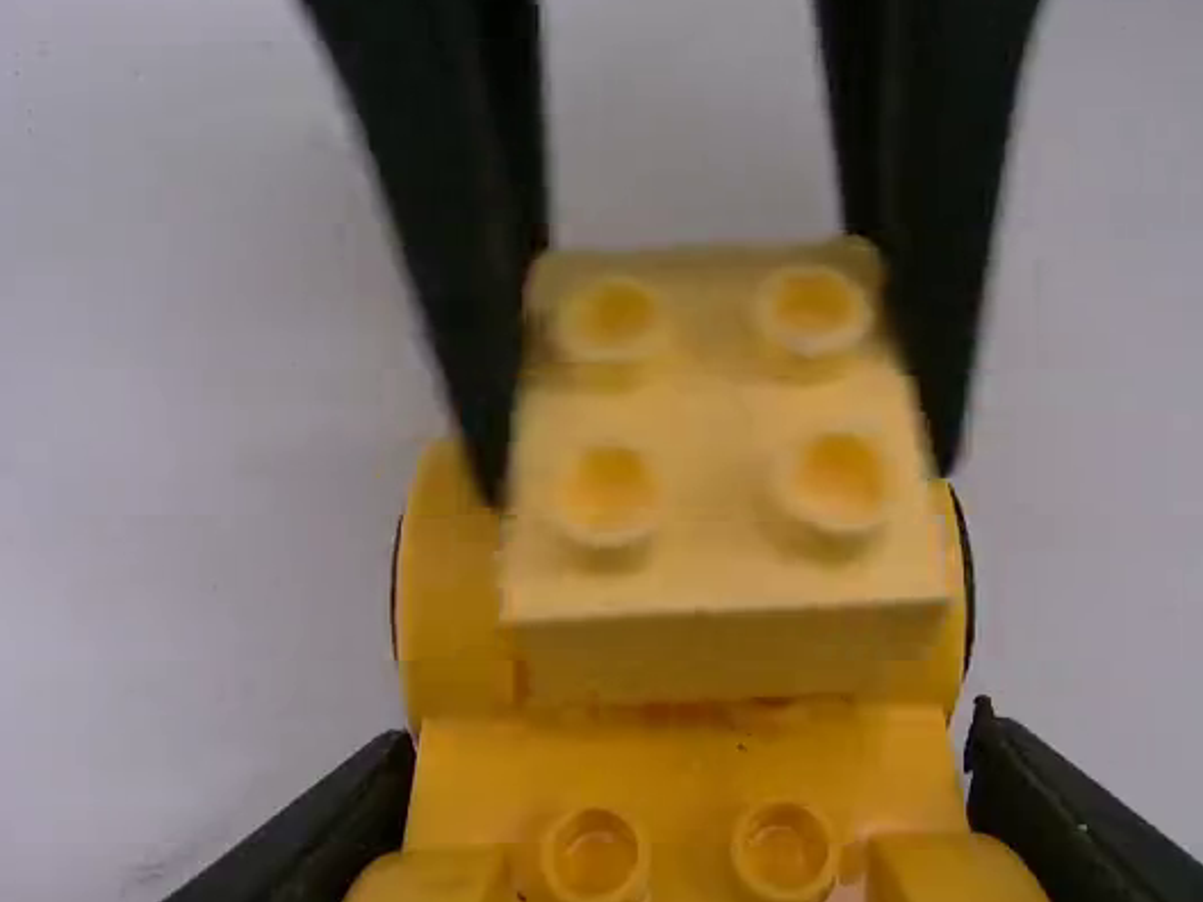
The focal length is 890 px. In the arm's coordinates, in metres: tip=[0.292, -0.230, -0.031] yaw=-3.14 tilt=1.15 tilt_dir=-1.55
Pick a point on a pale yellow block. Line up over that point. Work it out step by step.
Pale yellow block: at (718, 443)
Where the gripper would land: (696, 773)
Offset right in the image ≈ 0.003 m
Offset up in the image ≈ 0.010 m
Image right, in the arm's axes = (cos(yaw), sin(yaw)) = (cos(-3.14), sin(-3.14)) = (-1.000, -0.002)
Image up, in the arm's axes = (-sin(yaw), cos(yaw)) = (0.002, -1.000)
Move = offset right * image right + offset up * image up = 0.003 * (-1.000, -0.002) + 0.010 * (0.002, -1.000) = (-0.003, -0.010) m
New position = tip + move = (0.292, -0.230) + (-0.003, -0.010) = (0.289, -0.240) m
Distance to move = sqrt((-0.003)^2 + (-0.010)^2) = 0.010 m
Lined up already (within 0.02 m)? 0.010 < 0.02, so yes
